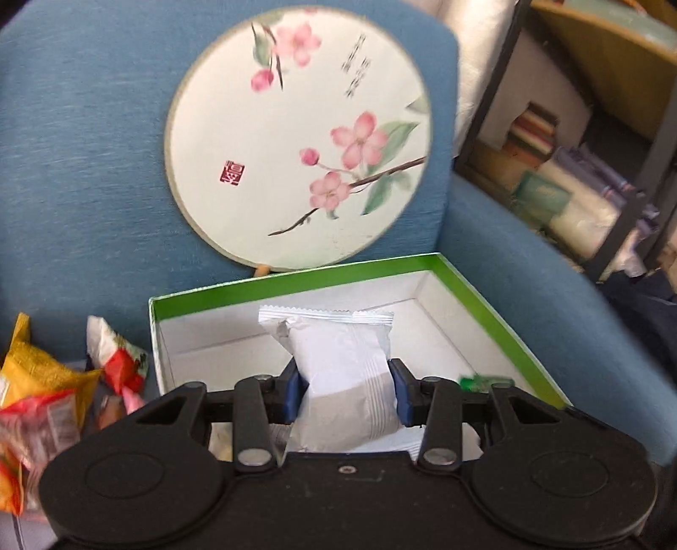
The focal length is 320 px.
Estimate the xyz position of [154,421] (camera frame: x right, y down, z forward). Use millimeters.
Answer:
(-55, 37, 72)

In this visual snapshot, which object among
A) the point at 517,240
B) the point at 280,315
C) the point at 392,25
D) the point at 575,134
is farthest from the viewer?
the point at 575,134

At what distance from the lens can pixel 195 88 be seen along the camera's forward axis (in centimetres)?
14.3

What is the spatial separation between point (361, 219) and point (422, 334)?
0.482ft

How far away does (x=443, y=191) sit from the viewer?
0.32 meters

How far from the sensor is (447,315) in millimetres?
329

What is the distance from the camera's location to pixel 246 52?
0.14m

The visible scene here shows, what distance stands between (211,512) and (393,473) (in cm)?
3.6

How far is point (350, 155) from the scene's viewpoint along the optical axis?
0.721 ft

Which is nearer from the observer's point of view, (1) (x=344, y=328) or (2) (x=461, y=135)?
(1) (x=344, y=328)

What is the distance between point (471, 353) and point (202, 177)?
29.2 centimetres

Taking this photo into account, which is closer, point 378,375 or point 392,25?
point 378,375

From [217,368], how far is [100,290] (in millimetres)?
115

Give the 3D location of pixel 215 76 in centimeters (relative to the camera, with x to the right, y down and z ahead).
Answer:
(-8.0, -12.8, 14.4)

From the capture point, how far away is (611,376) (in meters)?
0.20

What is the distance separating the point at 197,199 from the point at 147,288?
0.262ft

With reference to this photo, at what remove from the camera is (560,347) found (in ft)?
0.79

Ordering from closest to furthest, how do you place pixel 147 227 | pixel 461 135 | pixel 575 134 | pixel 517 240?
1. pixel 147 227
2. pixel 517 240
3. pixel 461 135
4. pixel 575 134

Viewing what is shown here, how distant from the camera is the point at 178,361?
0.751ft

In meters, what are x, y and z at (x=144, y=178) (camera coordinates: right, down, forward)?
(-0.135, -0.074, 0.167)

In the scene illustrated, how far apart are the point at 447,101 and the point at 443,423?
31.3 centimetres

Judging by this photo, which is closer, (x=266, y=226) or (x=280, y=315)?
(x=280, y=315)

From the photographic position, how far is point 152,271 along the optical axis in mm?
200
